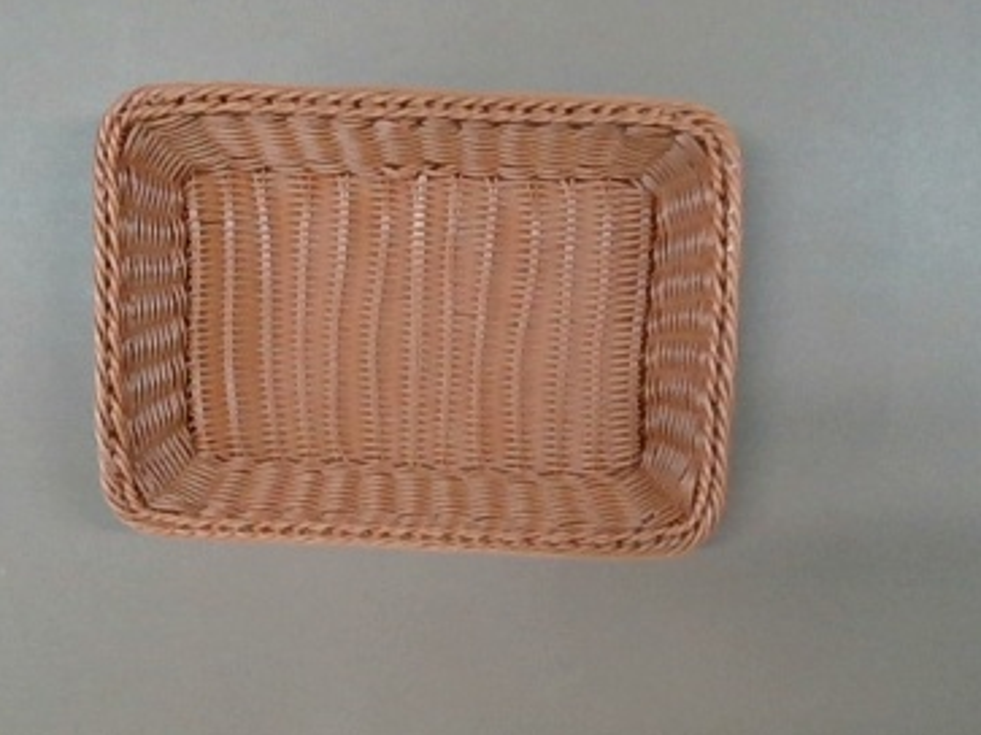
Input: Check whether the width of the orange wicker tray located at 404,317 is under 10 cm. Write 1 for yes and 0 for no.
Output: 0
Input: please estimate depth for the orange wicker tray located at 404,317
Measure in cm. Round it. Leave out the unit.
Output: 62
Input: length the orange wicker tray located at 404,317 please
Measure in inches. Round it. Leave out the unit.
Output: 13
